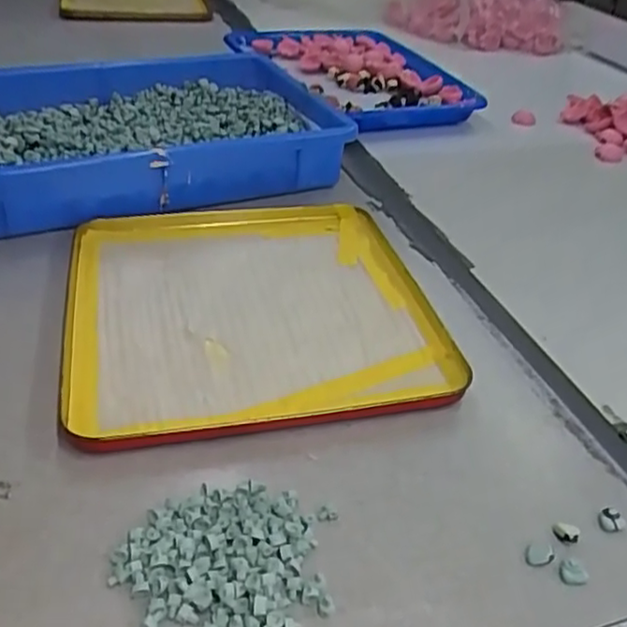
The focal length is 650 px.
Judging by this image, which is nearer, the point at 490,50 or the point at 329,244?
the point at 329,244

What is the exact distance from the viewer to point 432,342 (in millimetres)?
428

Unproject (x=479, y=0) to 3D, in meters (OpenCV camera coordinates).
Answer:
(0.275, -0.518, 1.071)

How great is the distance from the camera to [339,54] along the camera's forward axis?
0.877 meters

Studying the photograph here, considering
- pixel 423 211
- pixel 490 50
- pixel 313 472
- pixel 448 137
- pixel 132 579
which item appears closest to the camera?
pixel 132 579

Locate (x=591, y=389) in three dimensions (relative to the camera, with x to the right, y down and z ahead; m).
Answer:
(0.177, 0.048, 0.412)

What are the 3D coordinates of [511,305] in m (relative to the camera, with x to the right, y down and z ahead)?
(0.145, -0.006, 0.476)

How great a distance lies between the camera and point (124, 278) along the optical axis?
48.2 cm

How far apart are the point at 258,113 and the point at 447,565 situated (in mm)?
505

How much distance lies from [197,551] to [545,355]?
0.270 m

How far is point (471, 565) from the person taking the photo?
0.306m

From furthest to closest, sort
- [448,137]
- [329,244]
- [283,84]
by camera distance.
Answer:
[448,137] > [283,84] > [329,244]

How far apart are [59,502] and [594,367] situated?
33.4cm

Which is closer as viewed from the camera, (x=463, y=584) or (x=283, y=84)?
(x=463, y=584)

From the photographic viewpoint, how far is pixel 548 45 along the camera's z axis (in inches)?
41.57

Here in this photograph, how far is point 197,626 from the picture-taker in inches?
10.73

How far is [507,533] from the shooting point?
32.0 centimetres

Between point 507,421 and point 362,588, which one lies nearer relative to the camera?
point 362,588

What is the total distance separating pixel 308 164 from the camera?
578 millimetres

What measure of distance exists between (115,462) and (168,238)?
0.804 feet

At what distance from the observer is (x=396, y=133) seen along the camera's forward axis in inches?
29.72

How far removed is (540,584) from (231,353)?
22.3cm

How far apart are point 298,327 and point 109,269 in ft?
0.527
